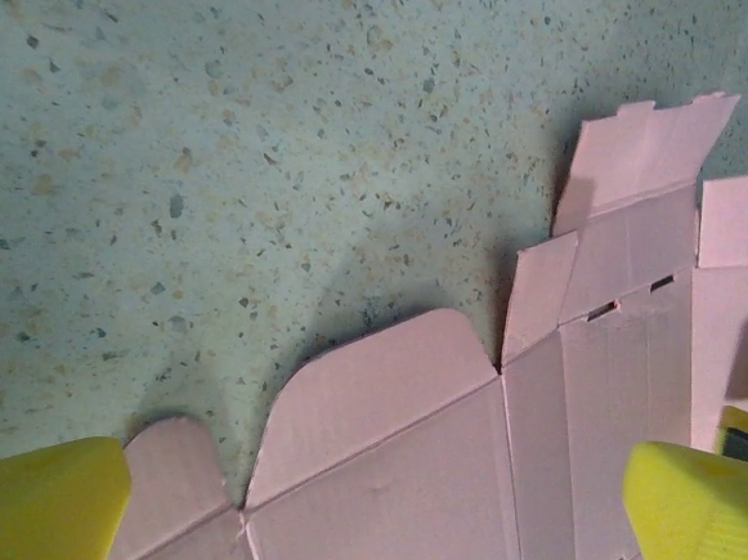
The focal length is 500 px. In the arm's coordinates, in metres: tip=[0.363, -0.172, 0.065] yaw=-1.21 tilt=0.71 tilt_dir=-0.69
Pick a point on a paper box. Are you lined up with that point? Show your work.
Paper box: at (393, 462)
Going straight down, the gripper lands at: (257, 385)
Offset right in the picture ~ 0.047 m
Offset up in the picture ~ -0.037 m
Picture right, in the arm's axes = (cos(yaw), sin(yaw)) = (cos(-1.21), sin(-1.21)) = (0.353, -0.936)
Picture up, in the arm's axes = (-sin(yaw), cos(yaw)) = (0.936, 0.353)
Move = offset right * picture right + offset up * picture up = 0.047 * (0.353, -0.936) + (-0.037) * (0.936, 0.353) = (-0.018, -0.057) m
New position = tip + move = (0.363, -0.172) + (-0.018, -0.057) = (0.345, -0.229) m
Length of the move = sqrt((-0.018)**2 + (-0.057)**2) = 0.060 m
Lined up (within 0.02 m)? 0.060 >= 0.02, so no
